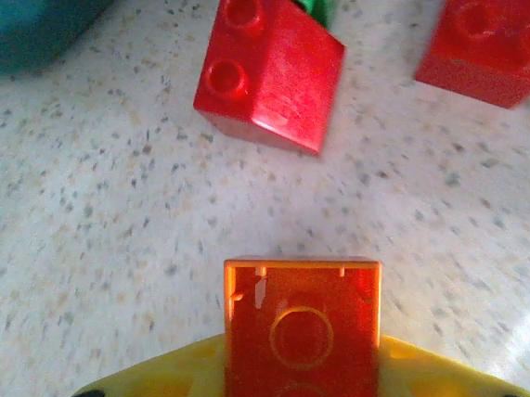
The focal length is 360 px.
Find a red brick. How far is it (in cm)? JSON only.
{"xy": [269, 79], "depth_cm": 8.7}
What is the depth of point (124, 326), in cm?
11.9
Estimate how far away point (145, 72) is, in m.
0.119
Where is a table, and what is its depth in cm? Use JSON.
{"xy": [111, 232], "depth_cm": 12.0}
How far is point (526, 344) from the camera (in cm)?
10.7
